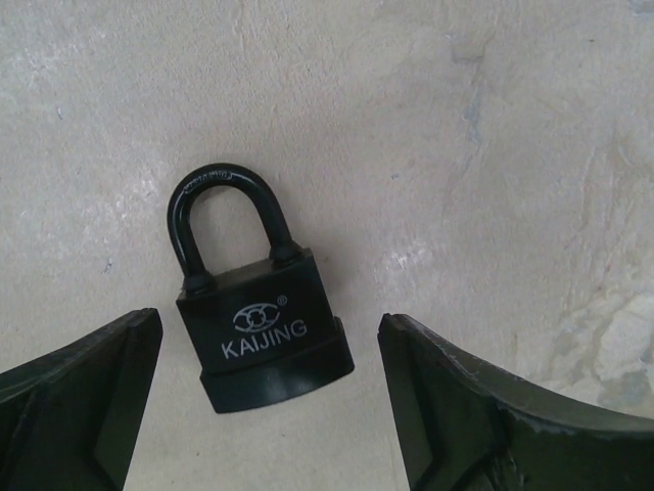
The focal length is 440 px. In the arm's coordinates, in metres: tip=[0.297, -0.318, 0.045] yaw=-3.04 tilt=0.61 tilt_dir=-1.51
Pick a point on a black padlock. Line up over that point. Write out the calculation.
Black padlock: at (267, 332)
Going straight down, the gripper lands at: (269, 314)
Gap right in the picture ≈ -0.001 m
Gap up in the picture ≈ -0.006 m
Picture right, in the arm's axes = (cos(yaw), sin(yaw)) = (cos(-3.04), sin(-3.04)) = (-0.995, -0.101)
Picture up, in the arm's axes = (-sin(yaw), cos(yaw)) = (0.101, -0.995)
Move = gap right * picture right + gap up * picture up = -0.001 * (-0.995, -0.101) + (-0.006) * (0.101, -0.995) = (0.000, 0.006) m
Goal = tip + move = (0.297, -0.318) + (0.000, 0.006) = (0.297, -0.312) m
Distance to move = sqrt(0.000^2 + 0.006^2) = 0.006 m
Lined up before the move (within 0.02 m)? 0.006 < 0.02, so yes
